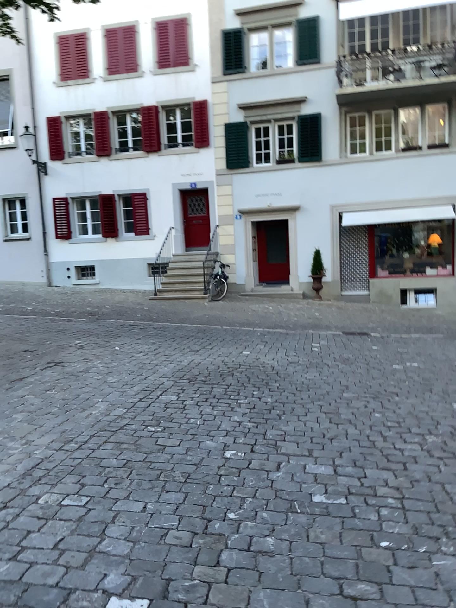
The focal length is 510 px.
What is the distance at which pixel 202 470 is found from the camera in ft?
10.2

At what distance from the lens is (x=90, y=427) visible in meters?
3.84

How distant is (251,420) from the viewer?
4.08 metres

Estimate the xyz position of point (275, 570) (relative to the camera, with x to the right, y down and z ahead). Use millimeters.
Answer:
(203, 1141, 2121)

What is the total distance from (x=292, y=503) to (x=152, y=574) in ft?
2.91

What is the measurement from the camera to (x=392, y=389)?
498 cm

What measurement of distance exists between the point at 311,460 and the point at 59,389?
8.79 ft

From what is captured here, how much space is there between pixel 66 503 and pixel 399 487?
1.84 meters

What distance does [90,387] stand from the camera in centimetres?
495

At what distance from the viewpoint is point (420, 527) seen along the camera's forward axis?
2461 mm

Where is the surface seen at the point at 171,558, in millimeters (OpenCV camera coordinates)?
(-243, 1132, 2201)

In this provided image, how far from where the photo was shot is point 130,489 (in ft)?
9.33

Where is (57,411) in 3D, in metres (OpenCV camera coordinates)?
(-1.42, 0.95, 4.23)

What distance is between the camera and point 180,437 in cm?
367

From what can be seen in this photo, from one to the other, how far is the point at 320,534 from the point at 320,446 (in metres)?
1.14

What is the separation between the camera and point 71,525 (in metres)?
2.46
